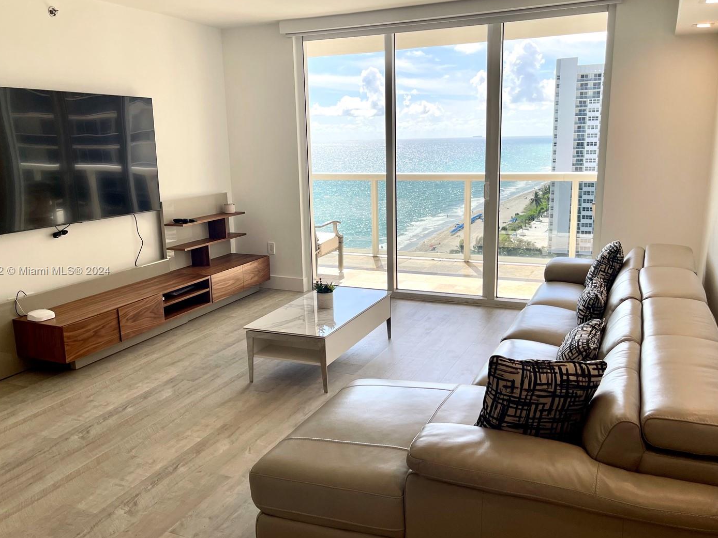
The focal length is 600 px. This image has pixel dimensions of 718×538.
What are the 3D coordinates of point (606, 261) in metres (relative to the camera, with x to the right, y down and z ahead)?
(1.46, -0.04, 3.56)

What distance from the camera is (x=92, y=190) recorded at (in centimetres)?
440

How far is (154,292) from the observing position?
458 centimetres

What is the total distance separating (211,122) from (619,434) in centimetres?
516

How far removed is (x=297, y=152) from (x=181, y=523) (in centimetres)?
409

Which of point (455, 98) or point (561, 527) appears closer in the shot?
point (561, 527)

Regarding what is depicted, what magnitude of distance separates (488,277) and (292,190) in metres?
2.09

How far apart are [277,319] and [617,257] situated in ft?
6.99

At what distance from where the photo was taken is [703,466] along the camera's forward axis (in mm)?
1554

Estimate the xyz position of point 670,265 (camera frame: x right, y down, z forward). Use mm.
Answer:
(1703, -20, 3300)

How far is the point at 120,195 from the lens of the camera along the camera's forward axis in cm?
466

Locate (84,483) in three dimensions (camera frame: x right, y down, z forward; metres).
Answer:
(-1.25, 0.98, 2.74)

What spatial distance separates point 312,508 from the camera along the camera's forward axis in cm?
200

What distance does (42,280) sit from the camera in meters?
4.21

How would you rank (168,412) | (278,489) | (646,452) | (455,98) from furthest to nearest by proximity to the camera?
(455,98) → (168,412) → (278,489) → (646,452)

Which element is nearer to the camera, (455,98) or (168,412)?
(168,412)

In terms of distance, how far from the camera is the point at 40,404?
357cm

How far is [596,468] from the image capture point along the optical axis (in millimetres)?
1645

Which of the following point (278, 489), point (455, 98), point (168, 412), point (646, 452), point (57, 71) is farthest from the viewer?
point (455, 98)

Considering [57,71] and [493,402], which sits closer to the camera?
[493,402]

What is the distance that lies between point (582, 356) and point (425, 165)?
11.5 feet

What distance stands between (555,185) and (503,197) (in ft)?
1.48

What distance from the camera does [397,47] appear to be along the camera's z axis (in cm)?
541
